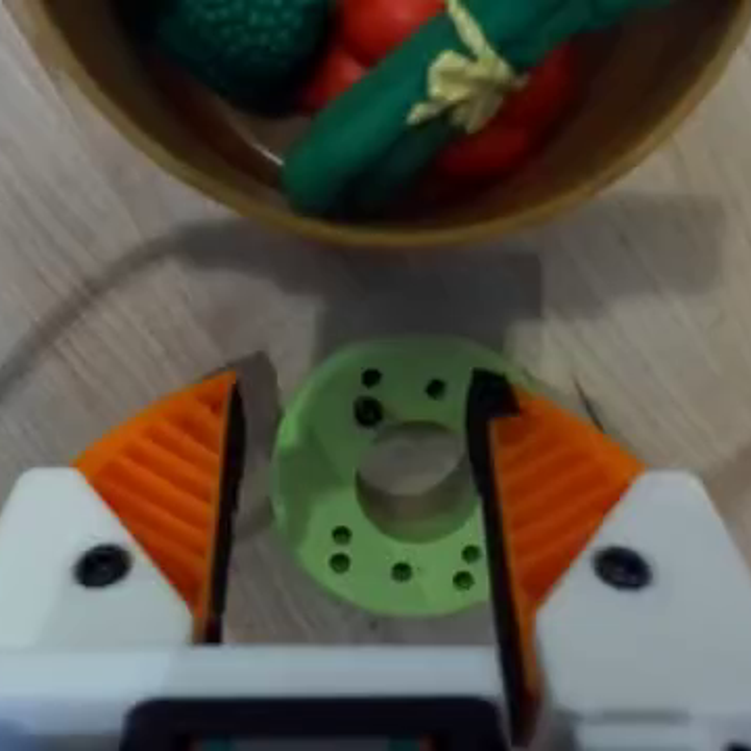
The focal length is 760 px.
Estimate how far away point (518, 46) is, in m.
0.138
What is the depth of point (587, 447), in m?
0.174
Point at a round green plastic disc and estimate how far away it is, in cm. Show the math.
Location: (399, 564)
Edges: (367, 609), (408, 339)
Apparent size = √((408 − 367)² + (609 − 339)²) = 273 px
True size ≈ 8.3 cm
Distance from the camera = focal length × true size / apparent size = 760 × 8.3 / 273 = 23.1 cm
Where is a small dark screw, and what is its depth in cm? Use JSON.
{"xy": [107, 562], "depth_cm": 14.8}
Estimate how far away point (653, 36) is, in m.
0.158
